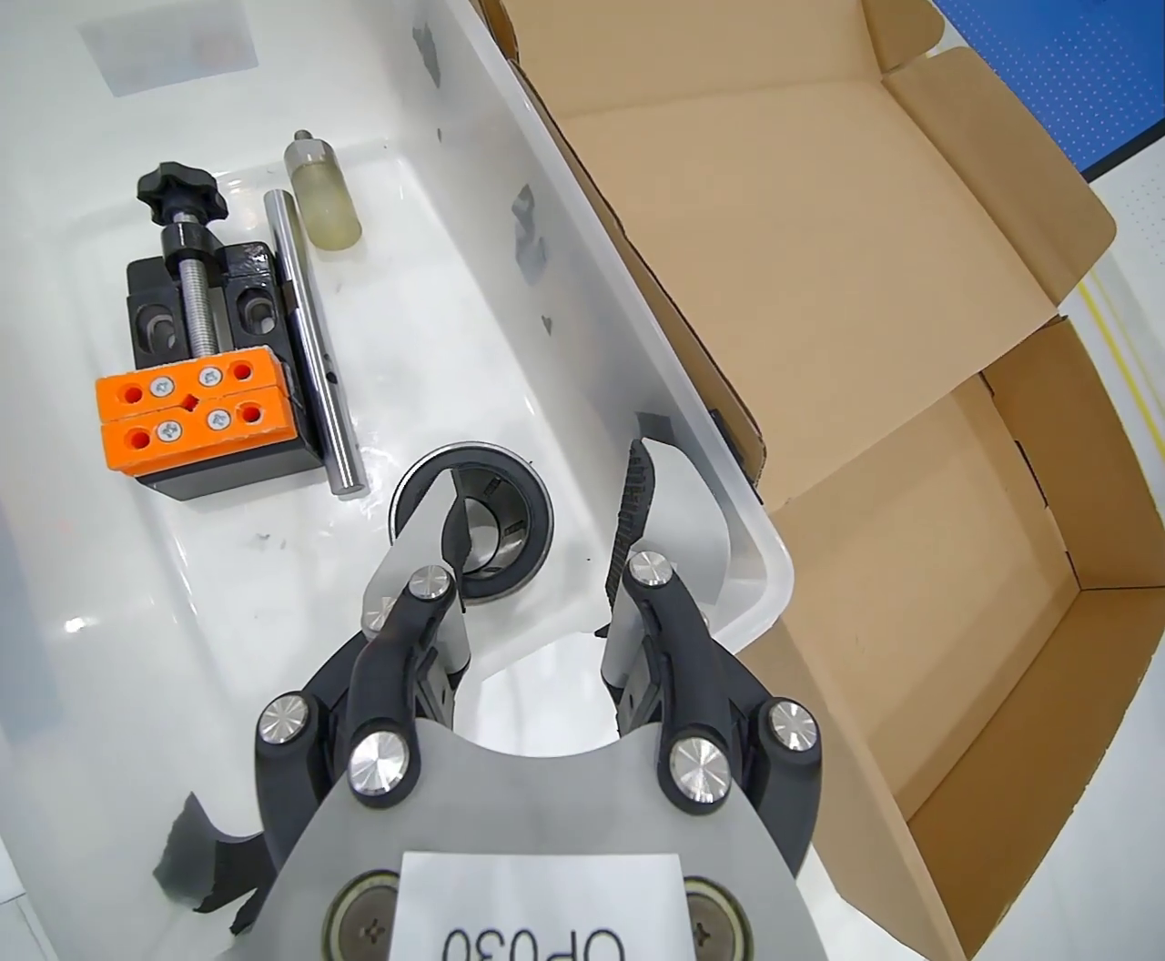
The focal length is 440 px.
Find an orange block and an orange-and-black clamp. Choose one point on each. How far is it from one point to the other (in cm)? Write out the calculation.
Orange block: pixel (252, 419), depth: about 15.5 cm
Orange-and-black clamp: pixel (204, 419), depth: about 14.5 cm
Offset in the image plane: about 1.0 cm
Depth offset = 15.5 - 14.5 = 1.0 cm
Distance = sqrt(offset in the image plane^2 + depth offset^2) = sqrt(1.0^2 + 1.0^2) = 1.4 cm
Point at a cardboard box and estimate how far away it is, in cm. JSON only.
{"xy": [856, 221], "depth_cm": 23.6}
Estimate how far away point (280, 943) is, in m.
0.044
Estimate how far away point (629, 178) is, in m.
0.203
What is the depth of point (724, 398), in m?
0.136
